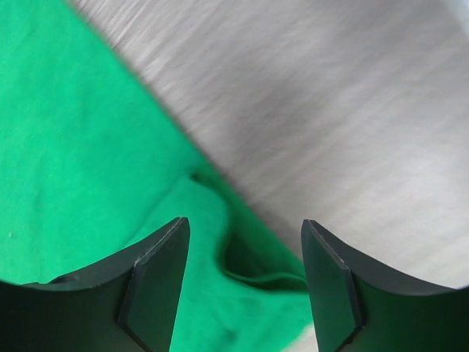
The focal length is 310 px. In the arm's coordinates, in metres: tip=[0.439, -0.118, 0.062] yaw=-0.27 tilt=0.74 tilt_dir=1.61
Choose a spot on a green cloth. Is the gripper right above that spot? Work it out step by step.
Green cloth: pixel (96, 167)
Spot straight below the gripper: (262, 209)
Gap right in the image ≈ -0.113 m
Gap up in the image ≈ 0.022 m
Image right, in the arm's axes = (cos(yaw), sin(yaw)) = (cos(-0.27), sin(-0.27)) = (0.964, -0.267)
Image up, in the arm's axes = (-sin(yaw), cos(yaw)) = (0.267, 0.964)
Move = gap right * image right + gap up * image up = -0.113 * (0.964, -0.267) + 0.022 * (0.267, 0.964) = (-0.103, 0.051) m
Target = tip + move = (0.439, -0.118) + (-0.103, 0.051) = (0.336, -0.067) m
Length of the move = sqrt((-0.103)^2 + 0.051^2) = 0.115 m
Lined up (within 0.02 m)? 0.115 >= 0.02, so no
